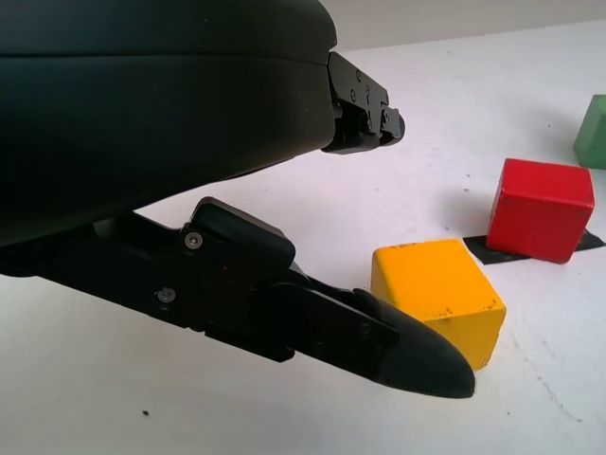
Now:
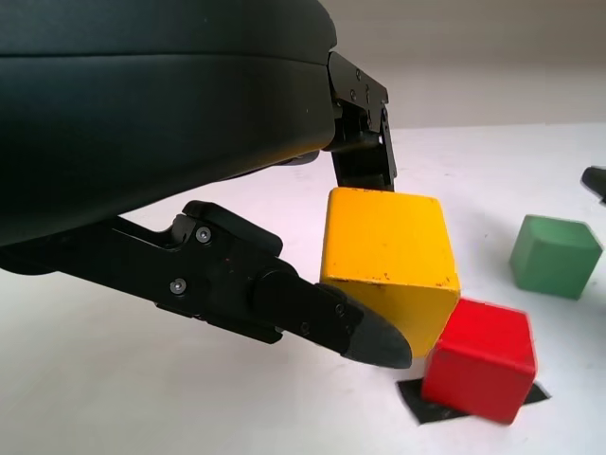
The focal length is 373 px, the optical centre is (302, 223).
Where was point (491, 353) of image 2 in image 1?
[551, 196]
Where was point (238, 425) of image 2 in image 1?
[331, 271]
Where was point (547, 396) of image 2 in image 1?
[603, 243]
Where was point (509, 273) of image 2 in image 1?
[574, 156]
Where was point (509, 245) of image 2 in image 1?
[574, 132]
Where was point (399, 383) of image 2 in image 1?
[465, 239]
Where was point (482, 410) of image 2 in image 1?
[541, 255]
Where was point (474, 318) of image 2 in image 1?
[535, 174]
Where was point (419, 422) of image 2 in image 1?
[484, 263]
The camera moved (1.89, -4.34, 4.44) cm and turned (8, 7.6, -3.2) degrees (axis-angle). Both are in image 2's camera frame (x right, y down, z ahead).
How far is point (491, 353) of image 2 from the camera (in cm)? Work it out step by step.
Same point in image 1: (551, 196)
Lens distortion: small
Corrected for the turn = (551, 196) rotated by (-8, -7.6, 3.2) degrees = (485, 260)
Shift in y = 260 - 353 = -93 px
Pixels from centre = 260 - 223 = 37 px
Depth = (focal length * move down - pixels from centre * move ahead) / shift = (373 * (-4.34) - 37 * 4.44) / (-93) = (-1618.82 - 164.28) / (-93) = -1783.1 / (-93) = 19.2 cm
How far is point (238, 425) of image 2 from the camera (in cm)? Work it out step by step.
Same point in image 1: (331, 271)
Lens distortion: small
Corrected for the turn = (331, 271) rotated by (-8, -7.6, 3.2) degrees = (277, 325)
Shift in y = 325 - 425 = -100 px
Pixels from centre = 325 - 223 = 102 px
Depth = (focal length * move down - pixels from centre * move ahead) / shift = (373 * (-4.34) - 102 * 4.44) / (-100) = (-1618.82 - 452.88) / (-100) = -2071.7 / (-100) = 20.7 cm
